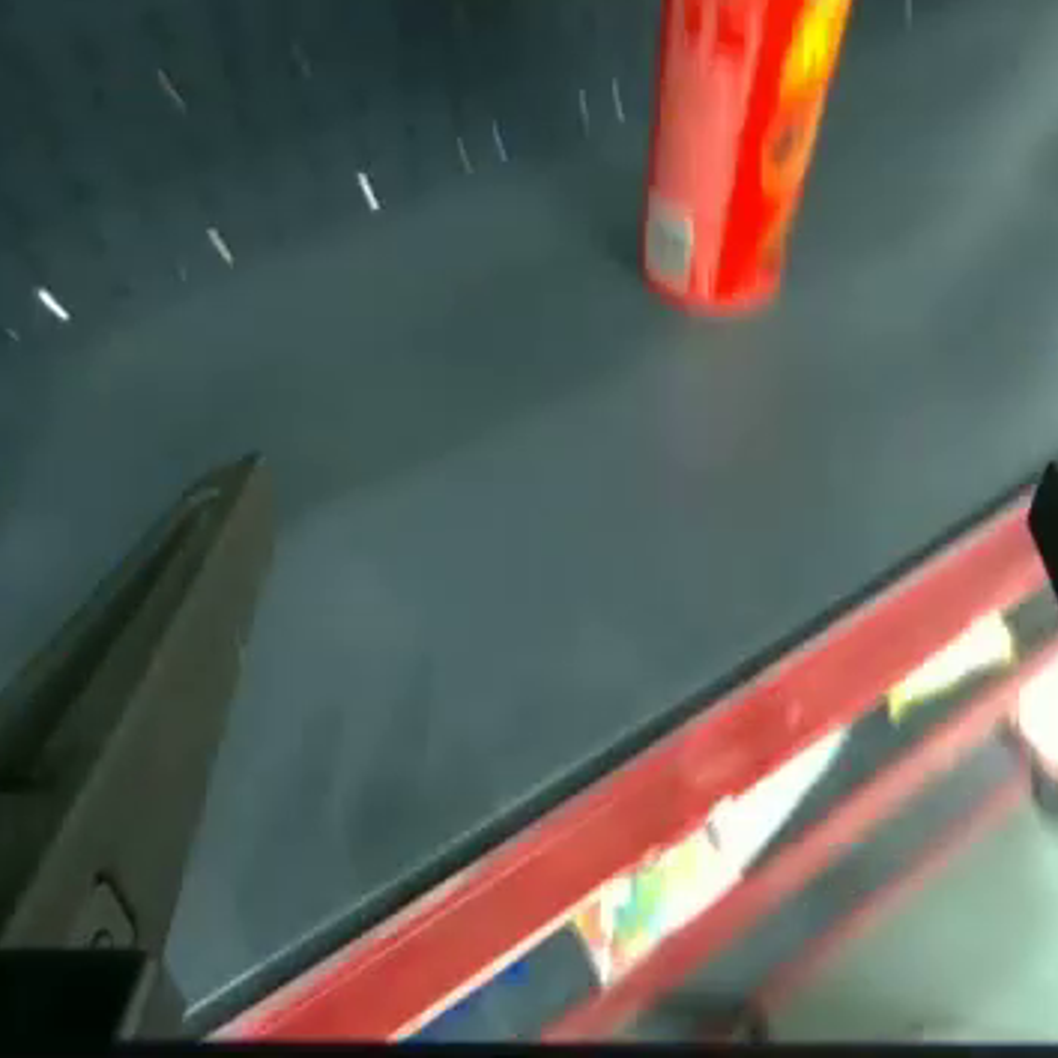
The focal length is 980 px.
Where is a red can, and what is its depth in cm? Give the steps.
Position in the image: (739, 132)
Opposite edges: (653, 137), (811, 152)
Apparent size = √((811 - 653)² + (152 - 137)²) = 159 px
Physical size ≈ 6.4 cm
Distance from the camera = focal length × physical size / apparent size = 980 × 6.4 / 159 = 39.4 cm
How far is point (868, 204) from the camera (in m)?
0.498
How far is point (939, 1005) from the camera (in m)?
1.156
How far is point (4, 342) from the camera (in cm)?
41.9
